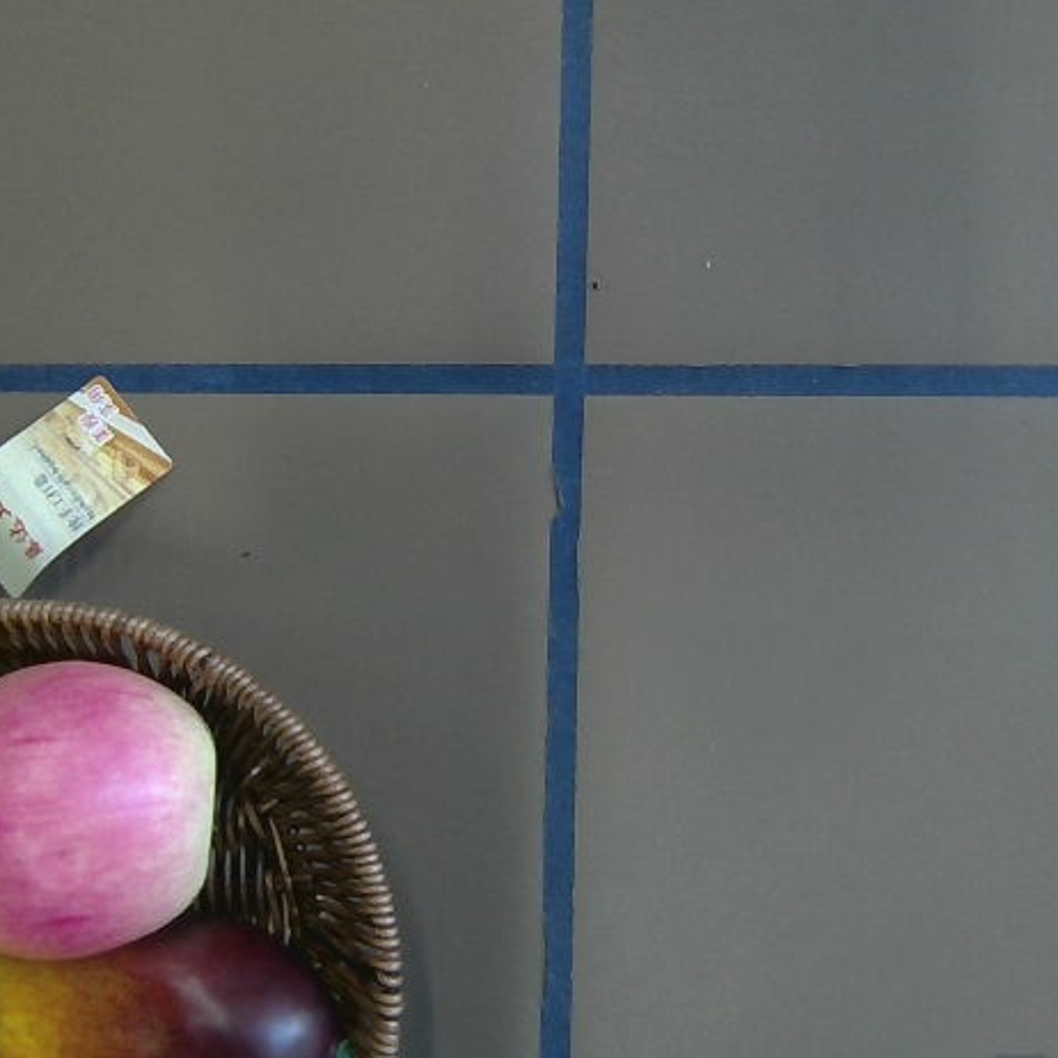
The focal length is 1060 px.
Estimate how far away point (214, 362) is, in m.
0.366
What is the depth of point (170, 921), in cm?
32.1
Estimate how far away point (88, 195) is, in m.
0.371
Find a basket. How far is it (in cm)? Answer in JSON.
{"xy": [294, 853], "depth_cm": 35.0}
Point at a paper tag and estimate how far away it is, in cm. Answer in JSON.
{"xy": [85, 456], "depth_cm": 36.4}
